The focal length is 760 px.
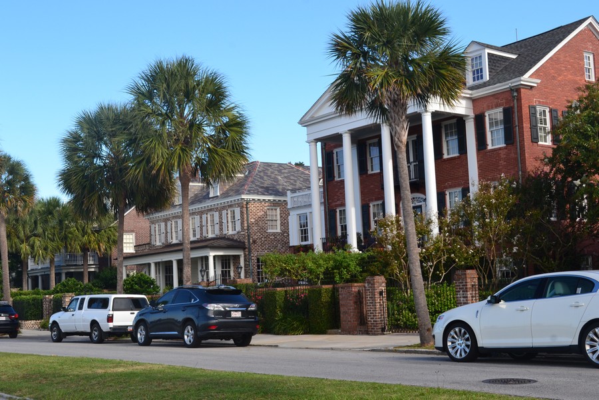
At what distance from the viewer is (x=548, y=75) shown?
3347cm

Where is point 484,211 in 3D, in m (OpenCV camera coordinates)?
(6.70, 0.40, 27.58)

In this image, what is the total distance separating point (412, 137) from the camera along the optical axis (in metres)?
37.0

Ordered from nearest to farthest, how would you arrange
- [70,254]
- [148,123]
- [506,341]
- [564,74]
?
[506,341], [148,123], [564,74], [70,254]

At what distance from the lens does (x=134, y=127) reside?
2847cm

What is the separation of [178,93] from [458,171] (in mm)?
13616

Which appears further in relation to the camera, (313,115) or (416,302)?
(313,115)

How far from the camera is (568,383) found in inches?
423

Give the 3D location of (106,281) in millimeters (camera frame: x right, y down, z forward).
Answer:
(-15298, 6420, 60594)

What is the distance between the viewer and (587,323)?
1241 centimetres

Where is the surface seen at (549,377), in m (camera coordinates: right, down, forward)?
(3.76, 2.67, 11.48)

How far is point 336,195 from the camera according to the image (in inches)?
1623

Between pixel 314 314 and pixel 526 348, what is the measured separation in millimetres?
12937

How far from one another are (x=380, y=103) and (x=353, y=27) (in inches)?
83.4

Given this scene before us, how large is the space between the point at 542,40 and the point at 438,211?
31.2 feet

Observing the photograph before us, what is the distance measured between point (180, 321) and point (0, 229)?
2190 cm

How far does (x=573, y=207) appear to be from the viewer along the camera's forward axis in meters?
28.1

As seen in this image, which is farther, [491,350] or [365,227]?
[365,227]

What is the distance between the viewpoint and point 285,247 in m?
51.5

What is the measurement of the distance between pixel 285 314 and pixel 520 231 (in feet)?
29.5

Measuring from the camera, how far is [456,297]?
21.6 meters

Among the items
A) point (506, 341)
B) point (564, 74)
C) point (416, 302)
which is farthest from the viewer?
point (564, 74)

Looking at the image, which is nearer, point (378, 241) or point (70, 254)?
point (378, 241)
